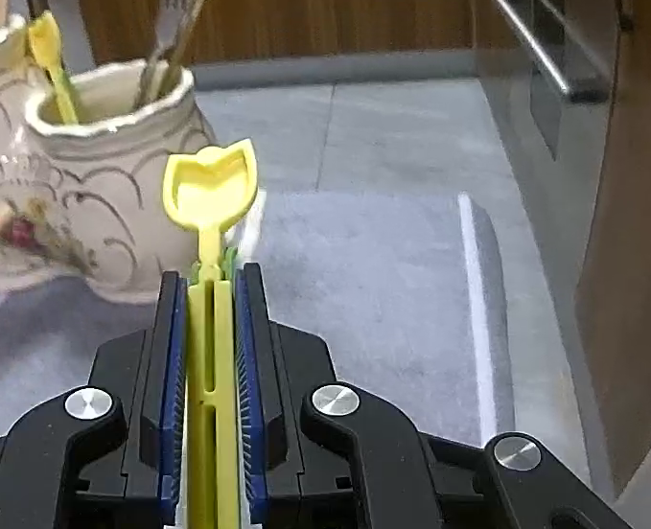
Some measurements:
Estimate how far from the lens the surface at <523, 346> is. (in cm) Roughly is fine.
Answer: Roughly 90 centimeters.
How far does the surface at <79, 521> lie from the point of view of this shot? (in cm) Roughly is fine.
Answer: Roughly 7 centimeters.
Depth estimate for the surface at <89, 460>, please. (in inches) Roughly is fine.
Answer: 3 inches from the camera.
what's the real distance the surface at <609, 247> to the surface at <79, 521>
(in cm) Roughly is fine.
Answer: Roughly 70 centimeters in a straight line.
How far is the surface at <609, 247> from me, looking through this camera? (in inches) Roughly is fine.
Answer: Roughly 26 inches.
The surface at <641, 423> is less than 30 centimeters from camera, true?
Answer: No
